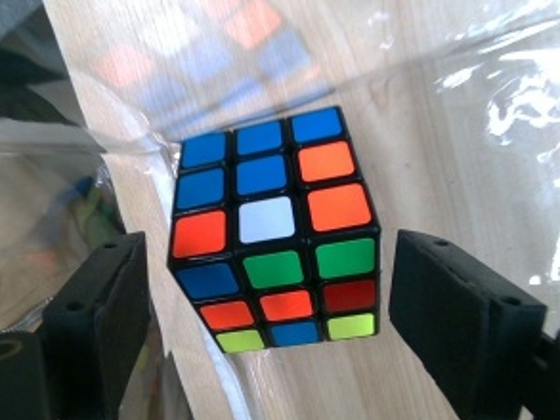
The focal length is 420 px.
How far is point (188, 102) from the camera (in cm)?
18.3
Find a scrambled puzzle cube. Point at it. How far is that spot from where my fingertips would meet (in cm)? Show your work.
Where the fingertips would meet: pixel (267, 253), depth: about 11.2 cm
Scrambled puzzle cube: pixel (274, 230), depth: about 11.7 cm
Ahead = object depth - fingertip depth = 11.7 - 11.2 = 0.5 cm
Right of the fingertips: about 0.2 cm
Down from the fingertips: about -0.6 cm
Distance = sqrt(ahead^2 + right^2 + down^2) = sqrt(0.5^2 + 0.2^2 + (-0.6)^2) = 0.8 cm
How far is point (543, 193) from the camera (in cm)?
16.0
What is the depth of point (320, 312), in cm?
13.2
